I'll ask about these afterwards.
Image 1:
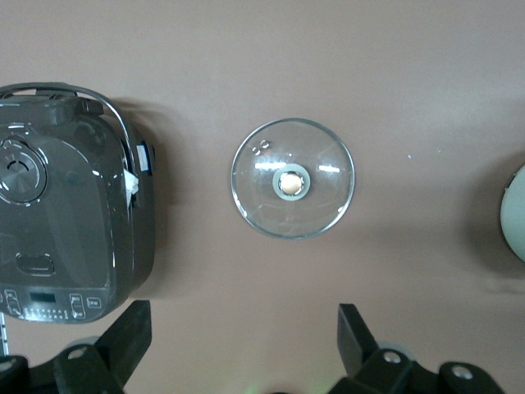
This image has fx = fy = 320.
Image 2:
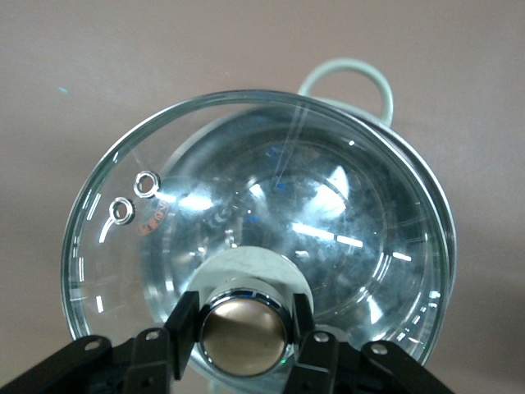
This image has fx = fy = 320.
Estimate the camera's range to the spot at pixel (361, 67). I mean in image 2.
Maybe 13.5 in.
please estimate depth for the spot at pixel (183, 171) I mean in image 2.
Approximately 7.3 in.
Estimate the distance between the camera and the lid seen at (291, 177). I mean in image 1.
About 22.5 in.
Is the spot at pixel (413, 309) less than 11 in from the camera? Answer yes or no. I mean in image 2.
yes
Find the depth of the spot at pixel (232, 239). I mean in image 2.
The depth is 7.5 in.
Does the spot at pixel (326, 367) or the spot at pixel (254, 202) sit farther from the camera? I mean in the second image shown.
Probably the spot at pixel (254, 202).
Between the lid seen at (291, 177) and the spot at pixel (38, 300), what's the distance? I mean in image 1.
Roughly 18.1 in in a straight line.
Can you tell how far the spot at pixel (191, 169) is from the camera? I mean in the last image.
Around 7.4 in.
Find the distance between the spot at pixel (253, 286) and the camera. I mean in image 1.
The depth is 26.6 in.
